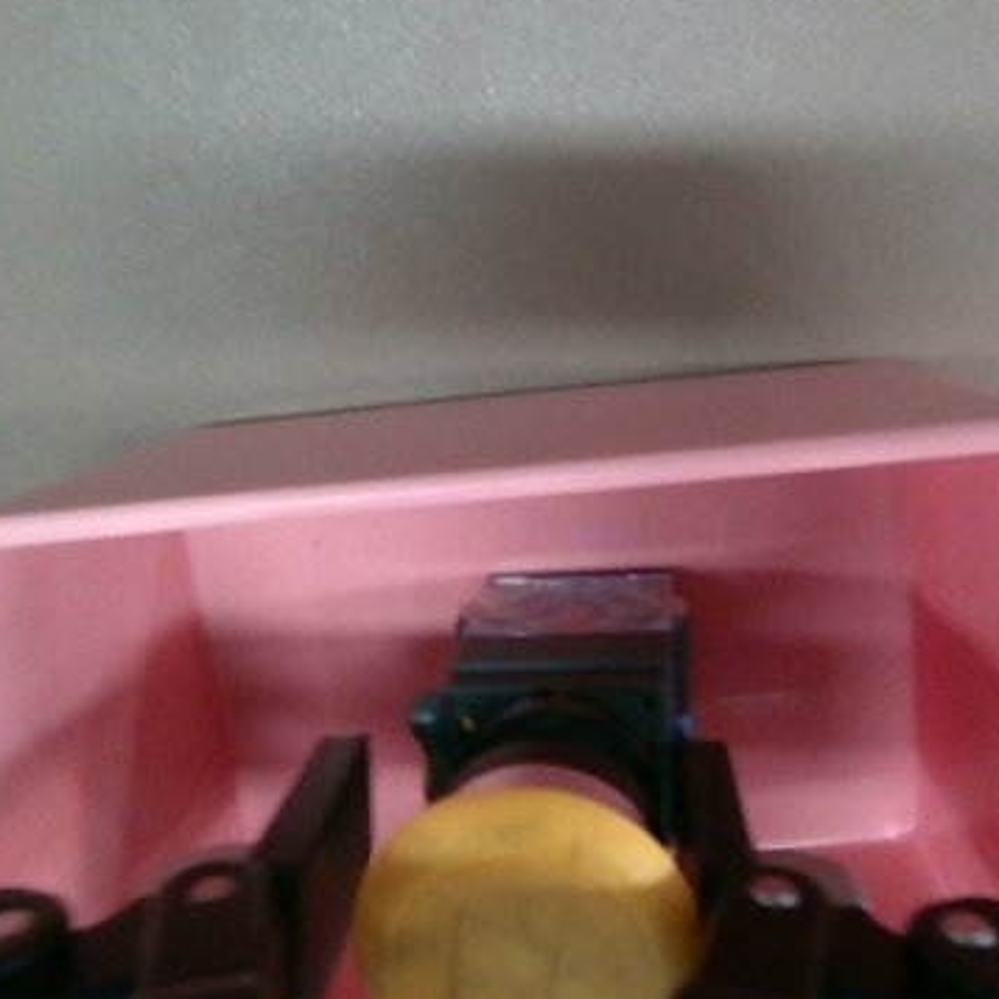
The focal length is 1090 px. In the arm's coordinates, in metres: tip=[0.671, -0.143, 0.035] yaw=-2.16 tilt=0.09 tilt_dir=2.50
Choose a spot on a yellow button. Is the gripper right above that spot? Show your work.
Yellow button: pixel (530, 924)
Going straight down, the gripper lands at: (529, 804)
Error right in the image ≈ 0.004 m
Error up in the image ≈ 0.014 m, after correcting for the viewing angle (in raw pixels, the point is below the landing spot)
Image right, in the arm's axes = (cos(yaw), sin(yaw)) = (cos(-2.16), sin(-2.16)) = (-0.556, -0.831)
Image up, in the arm's axes = (-sin(yaw), cos(yaw)) = (0.831, -0.556)
Move = error right × image right + error up × image up = 0.004 × (-0.556, -0.831) + 0.014 × (0.831, -0.556) = (0.009, -0.011) m
Target = tip + move = (0.671, -0.143) + (0.009, -0.011) = (0.680, -0.154) m
Length of the move = √(0.009² + (-0.011)²) = 0.014 m
Lined up (within 0.02 m)? 0.014 < 0.02, so yes
